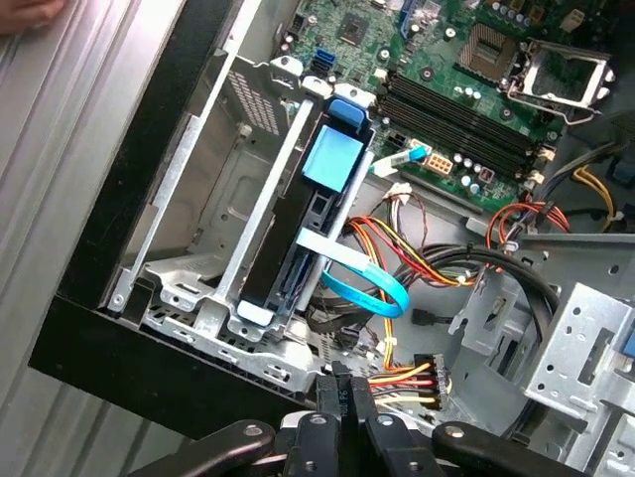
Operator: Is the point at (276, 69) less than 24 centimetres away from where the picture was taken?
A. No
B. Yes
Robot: B
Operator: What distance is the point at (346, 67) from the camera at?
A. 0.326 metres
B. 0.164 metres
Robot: A
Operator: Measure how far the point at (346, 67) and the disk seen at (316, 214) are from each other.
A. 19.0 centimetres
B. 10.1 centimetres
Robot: A
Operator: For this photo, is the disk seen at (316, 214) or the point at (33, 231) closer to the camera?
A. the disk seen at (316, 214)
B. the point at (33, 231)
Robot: A
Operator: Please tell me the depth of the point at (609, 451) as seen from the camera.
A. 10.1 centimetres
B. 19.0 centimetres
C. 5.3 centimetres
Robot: B
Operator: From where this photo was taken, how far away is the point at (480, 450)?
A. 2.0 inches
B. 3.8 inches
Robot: B
